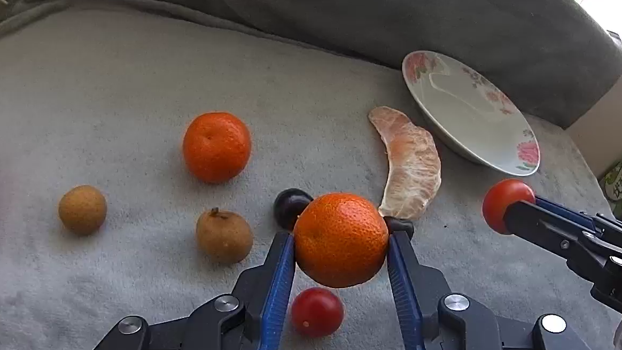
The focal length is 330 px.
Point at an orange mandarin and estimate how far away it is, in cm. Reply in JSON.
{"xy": [341, 229], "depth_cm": 10.9}
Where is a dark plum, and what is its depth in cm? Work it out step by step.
Location: (289, 205)
Endpoints: (277, 224), (300, 190)
Span in the image = sqrt((300 - 277)^2 + (224 - 190)^2) = 41 px
Actual span ≈ 2.3 cm
Distance from the camera = focal length * actual span / span in the image = 330 * 2.3 / 41 = 18.5 cm
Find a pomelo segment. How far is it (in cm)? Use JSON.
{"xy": [410, 165], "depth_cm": 23.2}
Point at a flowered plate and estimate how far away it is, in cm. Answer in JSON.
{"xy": [460, 111], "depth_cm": 34.4}
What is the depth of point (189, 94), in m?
0.218
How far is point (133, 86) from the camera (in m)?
0.201
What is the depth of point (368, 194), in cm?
22.4
